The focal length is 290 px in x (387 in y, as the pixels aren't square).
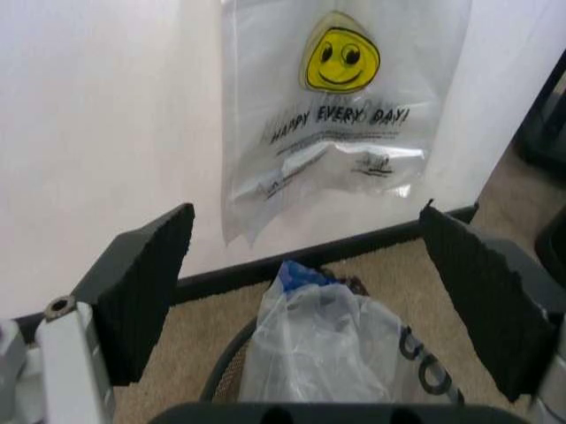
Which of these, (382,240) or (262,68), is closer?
(262,68)

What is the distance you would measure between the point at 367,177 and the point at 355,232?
0.188 meters

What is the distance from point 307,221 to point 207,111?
0.260 metres

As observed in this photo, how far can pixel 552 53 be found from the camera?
0.536 meters

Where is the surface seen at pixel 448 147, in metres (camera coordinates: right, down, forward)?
(0.338, -0.100, 0.585)

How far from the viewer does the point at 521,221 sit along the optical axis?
2.687ft

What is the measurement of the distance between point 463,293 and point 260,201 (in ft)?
1.028

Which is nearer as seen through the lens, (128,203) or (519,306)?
(519,306)

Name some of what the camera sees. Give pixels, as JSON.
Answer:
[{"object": "trash bin", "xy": [228, 371]}]

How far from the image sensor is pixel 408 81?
0.389m

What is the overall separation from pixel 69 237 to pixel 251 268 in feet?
0.984

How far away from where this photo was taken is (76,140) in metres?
0.339

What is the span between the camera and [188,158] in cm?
40.1

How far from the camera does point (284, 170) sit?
1.329 ft

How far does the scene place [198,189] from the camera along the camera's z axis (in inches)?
17.10

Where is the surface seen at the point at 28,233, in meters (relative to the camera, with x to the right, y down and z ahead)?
(-0.340, 0.020, 0.381)

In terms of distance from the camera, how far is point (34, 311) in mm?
454
